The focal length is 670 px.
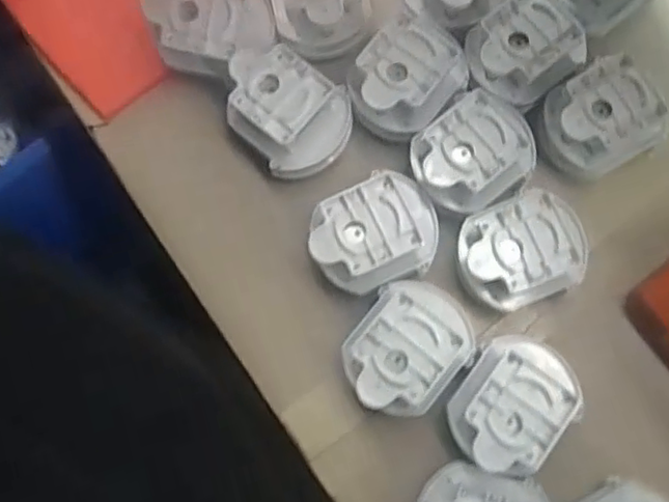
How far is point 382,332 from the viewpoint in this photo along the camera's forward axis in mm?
340

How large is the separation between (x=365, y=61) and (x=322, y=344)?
6.45 inches

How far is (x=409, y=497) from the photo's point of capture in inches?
14.40

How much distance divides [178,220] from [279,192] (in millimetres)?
65

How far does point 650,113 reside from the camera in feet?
1.154

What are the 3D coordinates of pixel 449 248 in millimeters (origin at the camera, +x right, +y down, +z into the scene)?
(68, -1, 387)

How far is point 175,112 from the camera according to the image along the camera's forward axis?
41.7cm

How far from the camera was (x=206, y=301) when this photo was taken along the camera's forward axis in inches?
16.19

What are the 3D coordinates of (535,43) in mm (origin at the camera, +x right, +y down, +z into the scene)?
(112, -116, 363)

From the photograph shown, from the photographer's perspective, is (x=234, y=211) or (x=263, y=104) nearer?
(x=263, y=104)

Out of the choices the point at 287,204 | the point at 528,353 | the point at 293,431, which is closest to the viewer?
the point at 528,353

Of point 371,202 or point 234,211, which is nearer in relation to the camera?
point 371,202

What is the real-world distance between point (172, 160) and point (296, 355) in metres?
0.143

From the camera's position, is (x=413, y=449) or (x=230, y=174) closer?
(x=413, y=449)

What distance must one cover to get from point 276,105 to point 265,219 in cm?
7.9

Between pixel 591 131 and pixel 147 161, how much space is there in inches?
10.36

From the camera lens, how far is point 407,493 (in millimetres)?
366

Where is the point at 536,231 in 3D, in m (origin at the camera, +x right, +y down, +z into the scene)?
(0.107, -0.010, 0.344)

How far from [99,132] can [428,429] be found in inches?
10.48

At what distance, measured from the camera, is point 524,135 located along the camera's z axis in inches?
13.91

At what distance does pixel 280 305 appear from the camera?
405mm

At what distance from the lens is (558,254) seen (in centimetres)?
34.0

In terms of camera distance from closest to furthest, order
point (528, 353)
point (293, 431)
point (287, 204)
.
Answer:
point (528, 353)
point (293, 431)
point (287, 204)
